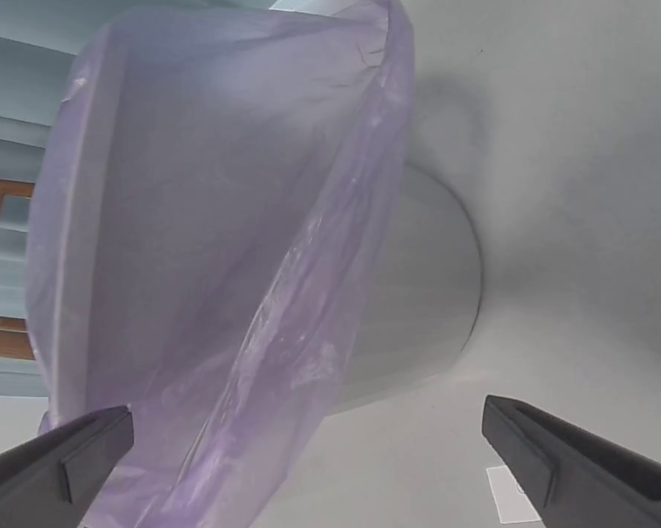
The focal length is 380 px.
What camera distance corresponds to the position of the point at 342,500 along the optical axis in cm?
33.2

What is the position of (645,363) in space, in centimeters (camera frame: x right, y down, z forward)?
(15.6, 5.3, 15.8)

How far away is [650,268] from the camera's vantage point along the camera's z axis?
159mm

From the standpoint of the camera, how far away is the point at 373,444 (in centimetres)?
30.8

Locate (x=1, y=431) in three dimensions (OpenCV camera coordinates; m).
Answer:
(-2.340, 1.272, 2.105)

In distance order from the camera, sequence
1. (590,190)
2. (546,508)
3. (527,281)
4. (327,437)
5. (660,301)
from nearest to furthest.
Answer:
(546,508), (660,301), (590,190), (527,281), (327,437)

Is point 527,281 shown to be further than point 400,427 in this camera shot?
No

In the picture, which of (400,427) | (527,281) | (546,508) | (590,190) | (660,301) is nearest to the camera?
(546,508)

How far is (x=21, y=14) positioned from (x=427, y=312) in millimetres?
596

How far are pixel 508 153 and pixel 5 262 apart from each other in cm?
123.4

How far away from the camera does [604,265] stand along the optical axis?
17.9 cm

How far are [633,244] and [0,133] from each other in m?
0.842

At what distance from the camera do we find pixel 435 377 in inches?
10.42

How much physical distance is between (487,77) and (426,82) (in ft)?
0.201

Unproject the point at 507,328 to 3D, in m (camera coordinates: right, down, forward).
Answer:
(0.109, 0.041, 0.225)

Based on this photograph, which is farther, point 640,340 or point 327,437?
point 327,437

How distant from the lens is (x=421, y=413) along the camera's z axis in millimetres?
272

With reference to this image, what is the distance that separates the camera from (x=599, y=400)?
17.5 centimetres

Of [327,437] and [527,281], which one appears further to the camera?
[327,437]

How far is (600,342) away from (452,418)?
11.1cm

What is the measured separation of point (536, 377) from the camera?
20.6 cm

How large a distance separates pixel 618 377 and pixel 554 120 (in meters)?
0.150

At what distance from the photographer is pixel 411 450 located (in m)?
0.275
